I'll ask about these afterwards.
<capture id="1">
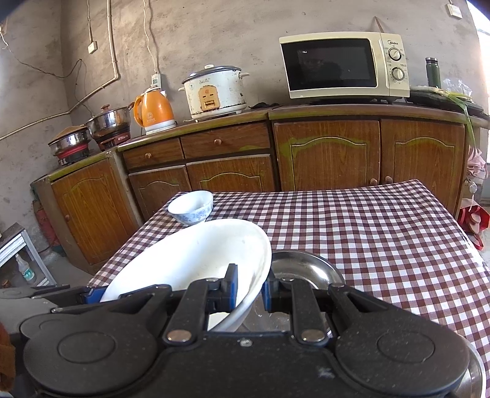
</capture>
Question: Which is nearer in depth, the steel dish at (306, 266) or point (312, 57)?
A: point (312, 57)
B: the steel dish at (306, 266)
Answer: B

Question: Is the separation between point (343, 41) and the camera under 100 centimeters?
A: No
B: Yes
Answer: B

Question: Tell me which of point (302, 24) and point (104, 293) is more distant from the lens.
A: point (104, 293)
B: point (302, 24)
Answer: B

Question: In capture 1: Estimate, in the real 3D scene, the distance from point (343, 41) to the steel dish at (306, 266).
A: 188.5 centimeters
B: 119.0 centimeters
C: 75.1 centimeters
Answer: C

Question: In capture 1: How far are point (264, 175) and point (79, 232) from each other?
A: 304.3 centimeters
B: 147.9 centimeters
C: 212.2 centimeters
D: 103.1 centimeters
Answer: D

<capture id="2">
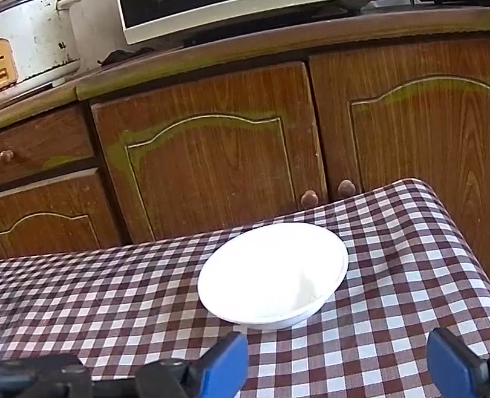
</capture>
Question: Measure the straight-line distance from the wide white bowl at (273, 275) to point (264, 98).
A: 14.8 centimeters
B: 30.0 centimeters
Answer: B

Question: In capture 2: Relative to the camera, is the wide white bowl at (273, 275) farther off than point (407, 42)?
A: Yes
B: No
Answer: B

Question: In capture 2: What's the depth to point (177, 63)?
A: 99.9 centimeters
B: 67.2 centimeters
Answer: B

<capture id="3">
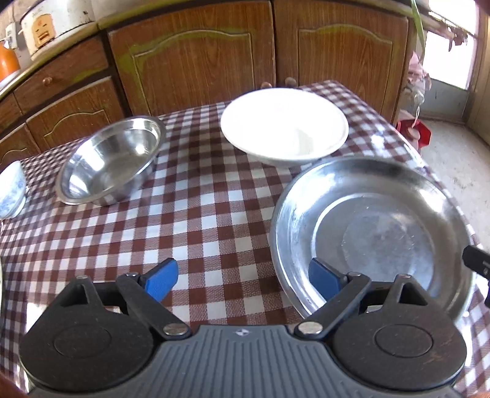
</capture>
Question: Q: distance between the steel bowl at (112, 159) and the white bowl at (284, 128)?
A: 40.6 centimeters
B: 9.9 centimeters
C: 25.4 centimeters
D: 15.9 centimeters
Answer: C

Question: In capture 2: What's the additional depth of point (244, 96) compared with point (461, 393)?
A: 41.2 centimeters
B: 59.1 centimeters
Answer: B

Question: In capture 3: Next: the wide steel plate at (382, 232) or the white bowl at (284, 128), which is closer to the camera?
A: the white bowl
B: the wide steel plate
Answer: B

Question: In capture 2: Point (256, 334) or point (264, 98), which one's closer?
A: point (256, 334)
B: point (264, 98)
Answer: A

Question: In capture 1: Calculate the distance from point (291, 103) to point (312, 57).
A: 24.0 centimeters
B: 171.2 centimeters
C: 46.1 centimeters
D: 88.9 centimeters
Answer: C

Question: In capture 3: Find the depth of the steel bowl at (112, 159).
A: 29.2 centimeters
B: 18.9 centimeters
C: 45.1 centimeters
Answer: A

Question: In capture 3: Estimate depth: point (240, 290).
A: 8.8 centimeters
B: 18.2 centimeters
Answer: B

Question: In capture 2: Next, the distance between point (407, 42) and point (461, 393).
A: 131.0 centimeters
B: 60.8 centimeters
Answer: B

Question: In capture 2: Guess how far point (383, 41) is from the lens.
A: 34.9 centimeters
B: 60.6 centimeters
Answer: B

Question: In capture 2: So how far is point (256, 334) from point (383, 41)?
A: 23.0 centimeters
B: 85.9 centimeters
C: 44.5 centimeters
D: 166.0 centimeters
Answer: C

